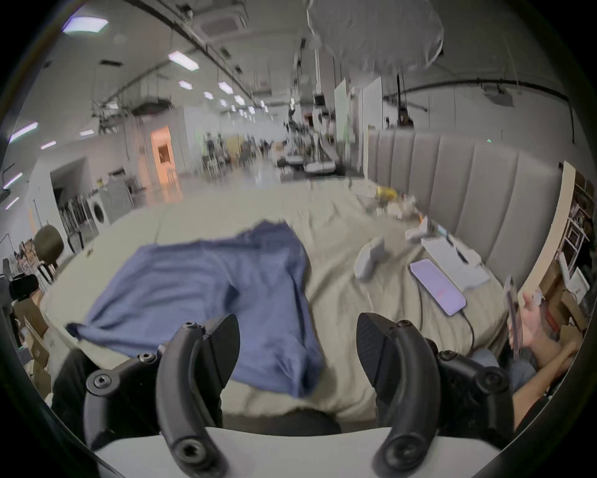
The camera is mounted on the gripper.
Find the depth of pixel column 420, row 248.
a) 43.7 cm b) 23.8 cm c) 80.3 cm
a
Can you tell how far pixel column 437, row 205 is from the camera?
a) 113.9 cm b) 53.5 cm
b
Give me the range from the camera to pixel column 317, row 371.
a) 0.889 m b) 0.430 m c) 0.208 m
c
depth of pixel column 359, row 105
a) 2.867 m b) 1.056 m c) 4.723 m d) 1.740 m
a
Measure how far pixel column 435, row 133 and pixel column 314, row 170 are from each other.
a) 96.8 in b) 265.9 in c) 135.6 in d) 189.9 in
a
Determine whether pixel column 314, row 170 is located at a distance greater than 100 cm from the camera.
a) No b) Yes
b
